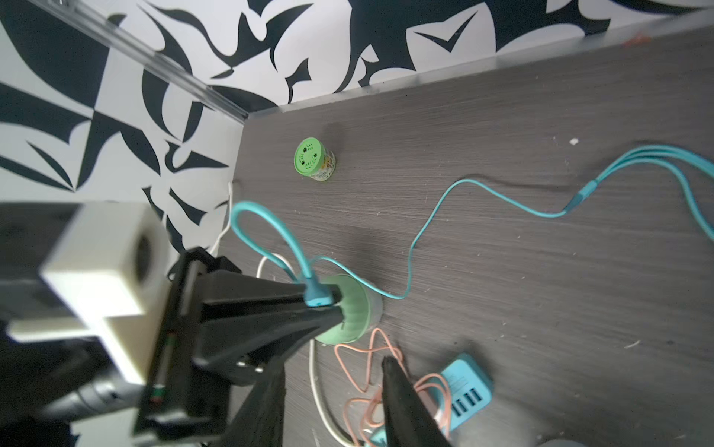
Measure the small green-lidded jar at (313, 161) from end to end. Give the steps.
Actual span ≈ 8.3 cm
Edges: (297, 147), (330, 176)
Apparent span = √((330 - 297)² + (176 - 147)²) = 44 px
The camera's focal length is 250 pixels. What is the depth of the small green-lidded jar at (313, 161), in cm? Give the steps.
Depth = focal length · actual span / apparent span = 250 · 8.3 / 44 = 47.2 cm
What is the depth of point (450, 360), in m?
0.334
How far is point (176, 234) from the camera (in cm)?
65.8
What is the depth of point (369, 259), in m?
0.425
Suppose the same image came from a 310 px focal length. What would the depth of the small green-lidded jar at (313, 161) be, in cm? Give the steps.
Depth = focal length · actual span / apparent span = 310 · 8.3 / 44 = 58.5 cm
